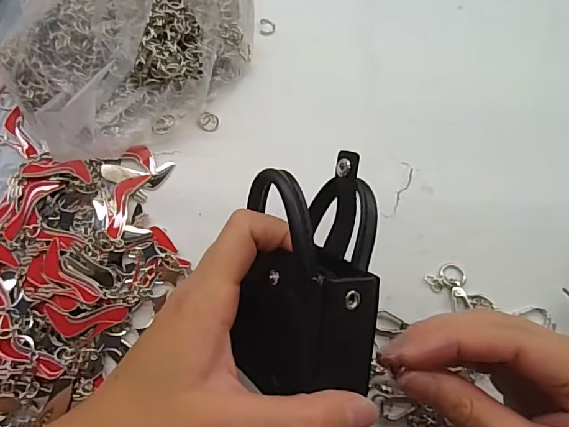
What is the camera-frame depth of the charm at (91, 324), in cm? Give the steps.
Edge pixels: (45, 316), (127, 314)
Actual size across the line of sight ≈ 4.8 cm
Size in the image = √((127 − 45)² + (316 − 314)²) = 82 px
Focal length ≈ 440 px
Depth = focal length × actual size / size in the image = 440 × 4.8 / 82 = 25.8 cm
